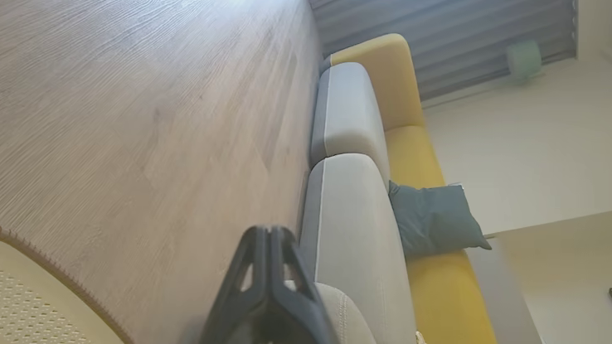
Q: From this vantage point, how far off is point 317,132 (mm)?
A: Looks like 2153 mm.
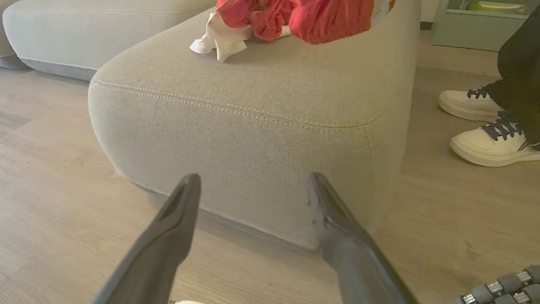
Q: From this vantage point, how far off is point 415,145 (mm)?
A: Looks like 832 mm.
